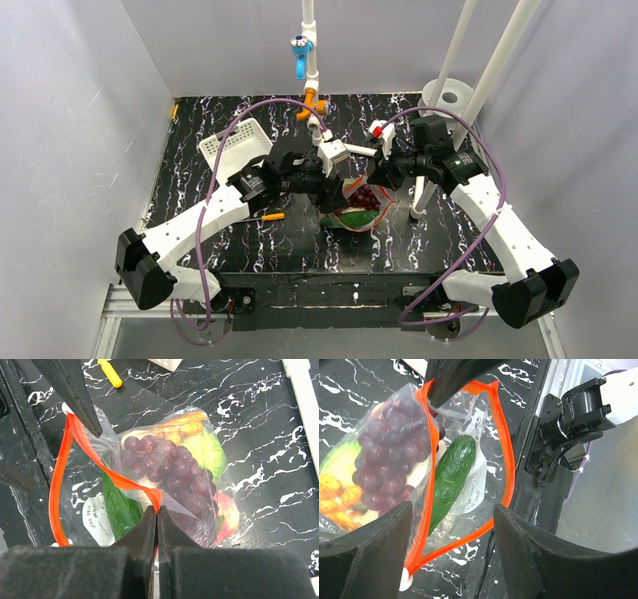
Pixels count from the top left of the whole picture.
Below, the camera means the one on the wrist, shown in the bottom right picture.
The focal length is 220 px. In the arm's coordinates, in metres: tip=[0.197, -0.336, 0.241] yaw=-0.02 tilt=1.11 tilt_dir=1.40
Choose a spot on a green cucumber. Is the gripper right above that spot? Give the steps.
Green cucumber: pixel (450, 479)
Spot straight below the gripper: (413, 518)
Error right in the picture ~ 0.023 m
Error up in the picture ~ 0.040 m
Picture right, in the arm's axes = (cos(yaw), sin(yaw)) = (cos(-0.02), sin(-0.02)) = (1.000, -0.020)
Picture up, in the arm's axes = (-sin(yaw), cos(yaw)) = (0.020, 1.000)
Move = error right * picture right + error up * picture up = 0.023 * (1.000, -0.020) + 0.040 * (0.020, 1.000) = (0.024, 0.040) m
Target = tip + move = (0.197, -0.336) + (0.024, 0.040) = (0.221, -0.296) m
Distance to move = sqrt(0.024**2 + 0.040**2) = 0.047 m
Lined up (within 0.02 m)? 0.047 >= 0.02, so no
